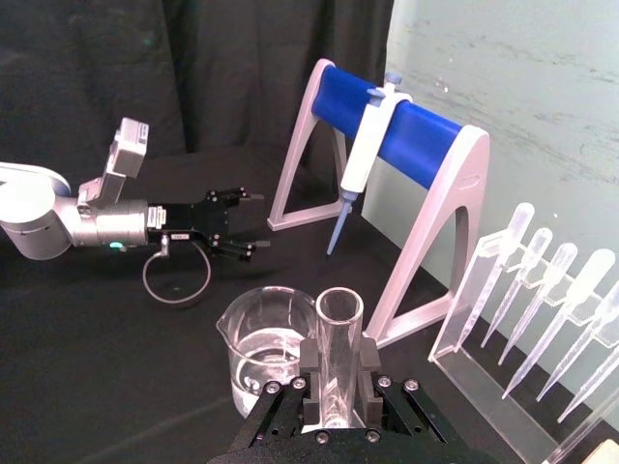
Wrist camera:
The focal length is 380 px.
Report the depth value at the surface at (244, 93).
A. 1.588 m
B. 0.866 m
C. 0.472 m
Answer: B. 0.866 m
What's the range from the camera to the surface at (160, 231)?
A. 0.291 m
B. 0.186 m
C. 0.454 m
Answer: C. 0.454 m
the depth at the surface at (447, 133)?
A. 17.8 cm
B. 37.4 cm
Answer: B. 37.4 cm
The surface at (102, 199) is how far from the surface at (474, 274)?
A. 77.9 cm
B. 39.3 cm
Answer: B. 39.3 cm
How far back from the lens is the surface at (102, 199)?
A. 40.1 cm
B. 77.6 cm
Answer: A. 40.1 cm
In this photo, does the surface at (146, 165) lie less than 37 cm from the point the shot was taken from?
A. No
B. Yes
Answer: A. No
